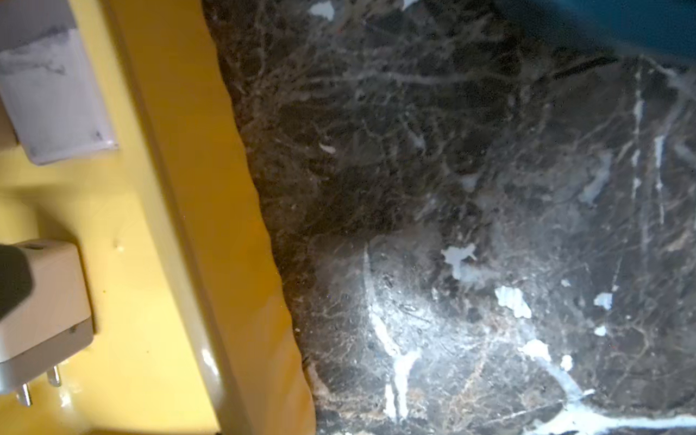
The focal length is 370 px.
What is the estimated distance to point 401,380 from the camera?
0.478ft

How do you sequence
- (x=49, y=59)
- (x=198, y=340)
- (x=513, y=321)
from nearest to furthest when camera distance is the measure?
(x=198, y=340) < (x=49, y=59) < (x=513, y=321)

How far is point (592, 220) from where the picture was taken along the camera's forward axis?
11.8cm

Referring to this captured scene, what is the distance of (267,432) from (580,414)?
11.6 cm

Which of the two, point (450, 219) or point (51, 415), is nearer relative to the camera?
point (450, 219)

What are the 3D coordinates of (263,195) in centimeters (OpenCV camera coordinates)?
(-3.2, -0.7, 14.0)

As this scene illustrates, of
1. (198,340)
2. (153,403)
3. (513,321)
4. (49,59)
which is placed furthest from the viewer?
(153,403)

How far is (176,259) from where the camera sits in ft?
0.235

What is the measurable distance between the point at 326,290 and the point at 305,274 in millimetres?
10

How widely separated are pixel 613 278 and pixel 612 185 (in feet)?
0.096

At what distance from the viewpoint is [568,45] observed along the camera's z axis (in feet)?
0.356

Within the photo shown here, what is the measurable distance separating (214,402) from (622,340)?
0.132m

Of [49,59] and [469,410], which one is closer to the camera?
[49,59]

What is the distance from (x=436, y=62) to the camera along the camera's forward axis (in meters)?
0.117

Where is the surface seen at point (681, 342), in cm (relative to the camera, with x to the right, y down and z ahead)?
(11.1, 3.9, 12.0)

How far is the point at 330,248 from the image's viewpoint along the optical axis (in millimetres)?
139

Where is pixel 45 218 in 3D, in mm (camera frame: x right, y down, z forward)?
(-122, 1, 147)

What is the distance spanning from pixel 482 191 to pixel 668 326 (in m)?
0.074

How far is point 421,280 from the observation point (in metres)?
0.134

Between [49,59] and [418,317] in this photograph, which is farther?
[418,317]

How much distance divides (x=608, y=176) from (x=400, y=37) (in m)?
0.076

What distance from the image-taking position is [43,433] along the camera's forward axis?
0.527 ft

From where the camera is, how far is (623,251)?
118mm
